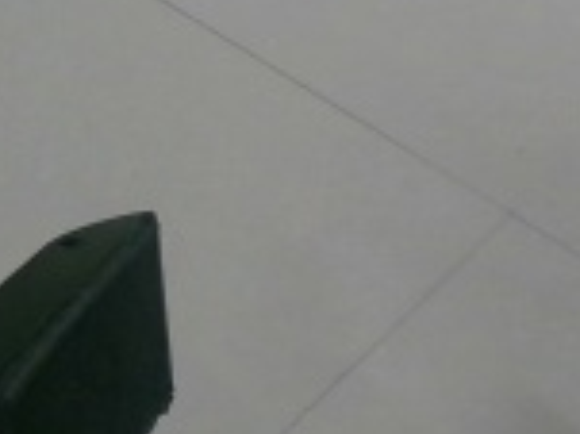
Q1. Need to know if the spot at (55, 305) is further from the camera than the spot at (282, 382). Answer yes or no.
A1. no

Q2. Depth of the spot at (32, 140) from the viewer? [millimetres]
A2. approx. 205 millimeters

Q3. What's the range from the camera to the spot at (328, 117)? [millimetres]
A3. approx. 193 millimeters

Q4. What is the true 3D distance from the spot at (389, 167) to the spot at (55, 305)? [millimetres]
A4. approx. 112 millimeters

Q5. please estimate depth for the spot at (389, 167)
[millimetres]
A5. approx. 180 millimeters

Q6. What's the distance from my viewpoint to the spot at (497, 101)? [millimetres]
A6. approx. 186 millimeters

